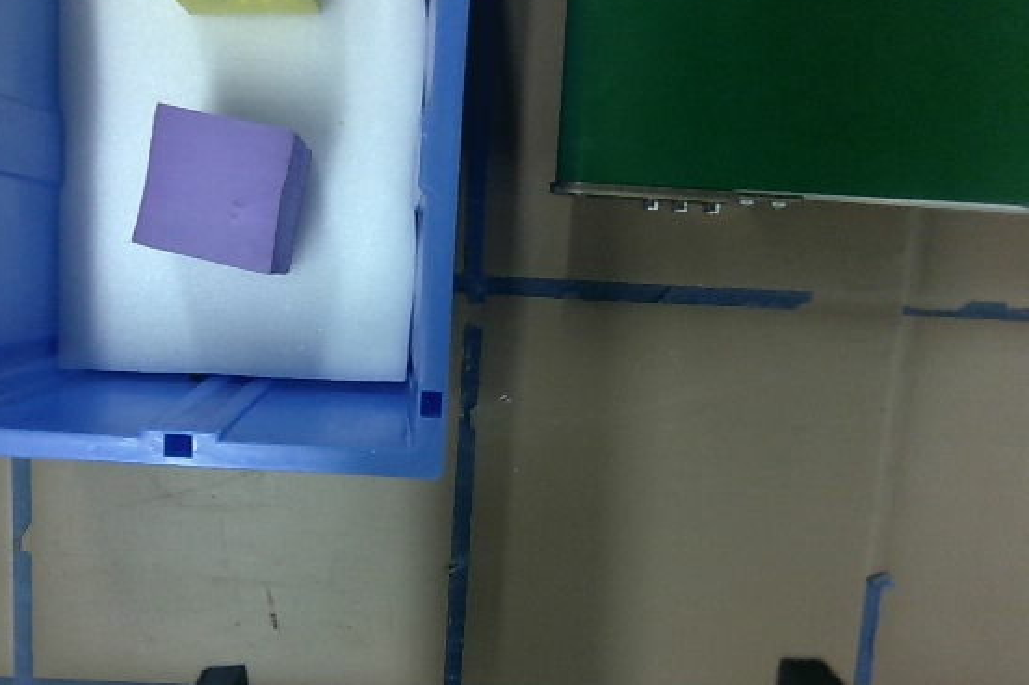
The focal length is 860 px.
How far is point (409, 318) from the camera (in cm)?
42.6
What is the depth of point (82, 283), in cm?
41.7
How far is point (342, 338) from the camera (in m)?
0.43
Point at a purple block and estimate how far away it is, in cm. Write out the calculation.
Pixel: (225, 179)
Endpoints: (146, 175), (299, 206)
Size in pixels = sqrt((299 - 146)^2 + (206 - 175)^2) = 156 px
Real size: about 6.7 cm
Distance from the camera = focal length * real size / size in pixels = 860 * 6.7 / 156 = 36.9 cm
